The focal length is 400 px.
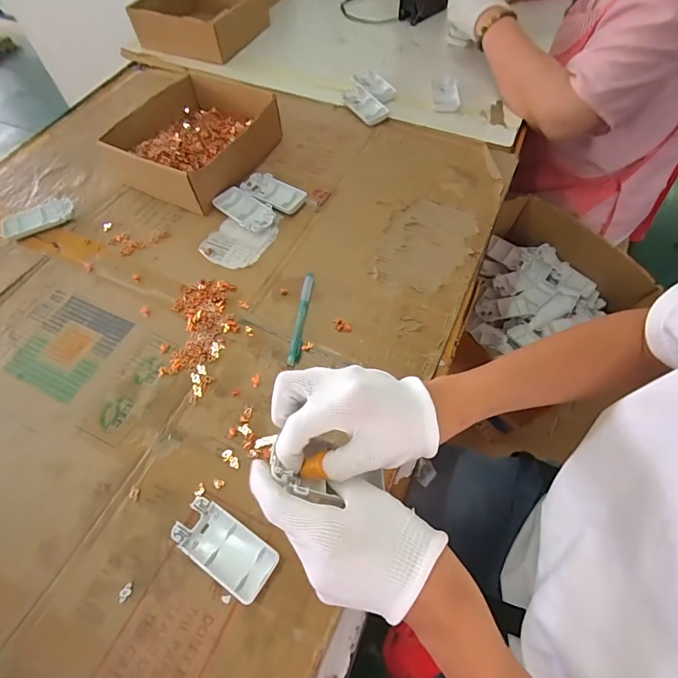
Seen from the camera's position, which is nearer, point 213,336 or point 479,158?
point 213,336

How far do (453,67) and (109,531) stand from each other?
0.844 m

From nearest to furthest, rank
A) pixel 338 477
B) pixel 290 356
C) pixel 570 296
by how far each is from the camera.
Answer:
pixel 338 477
pixel 290 356
pixel 570 296

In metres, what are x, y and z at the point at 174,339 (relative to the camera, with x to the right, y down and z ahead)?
(-0.191, 0.000, 0.467)

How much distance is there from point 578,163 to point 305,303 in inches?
24.82

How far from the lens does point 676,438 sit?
0.281m

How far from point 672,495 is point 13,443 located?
57.5 centimetres

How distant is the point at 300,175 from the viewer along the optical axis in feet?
1.993

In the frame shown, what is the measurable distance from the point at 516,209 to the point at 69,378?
2.541 ft

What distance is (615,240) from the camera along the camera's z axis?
0.854 m

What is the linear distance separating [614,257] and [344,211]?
1.646 ft

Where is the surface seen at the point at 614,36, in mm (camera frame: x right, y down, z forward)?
(383, -420, 557)

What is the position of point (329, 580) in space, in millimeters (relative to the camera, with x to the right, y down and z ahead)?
(-6, 149, 248)

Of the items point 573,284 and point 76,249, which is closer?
point 76,249

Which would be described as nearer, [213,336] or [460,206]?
[213,336]

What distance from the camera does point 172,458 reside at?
1.315 feet

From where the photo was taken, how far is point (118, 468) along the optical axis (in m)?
0.393

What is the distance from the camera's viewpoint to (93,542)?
0.362 m

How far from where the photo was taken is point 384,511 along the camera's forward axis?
10.67 inches

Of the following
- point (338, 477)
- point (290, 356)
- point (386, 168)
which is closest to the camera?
point (338, 477)

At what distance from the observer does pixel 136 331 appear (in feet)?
1.553

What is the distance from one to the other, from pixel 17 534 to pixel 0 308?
11.00 inches

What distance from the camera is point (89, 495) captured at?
38.0 cm
